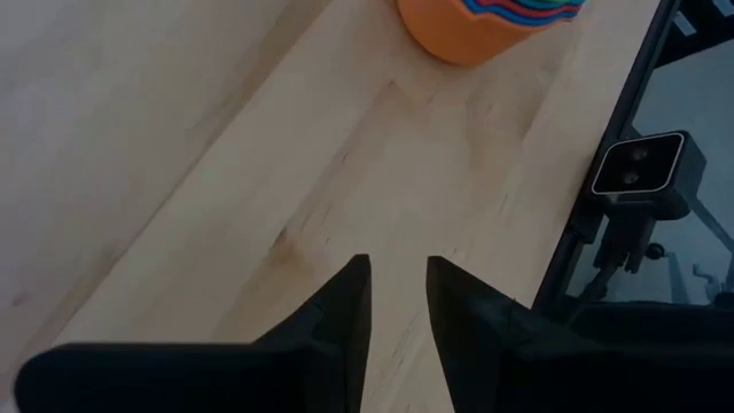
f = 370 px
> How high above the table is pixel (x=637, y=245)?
It's 0.038 meters up.
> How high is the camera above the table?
It's 0.175 meters up.
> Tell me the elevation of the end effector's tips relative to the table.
The tips are 0.077 meters up.
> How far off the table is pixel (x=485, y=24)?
It's 0.046 meters up.
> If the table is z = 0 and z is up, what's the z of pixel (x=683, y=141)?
Its height is 0.054 meters.
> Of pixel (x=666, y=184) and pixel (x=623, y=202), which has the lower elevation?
Pixel (x=623, y=202) is lower.
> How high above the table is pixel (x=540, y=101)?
It's 0.000 meters up.
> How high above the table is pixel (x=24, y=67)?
It's 0.000 meters up.
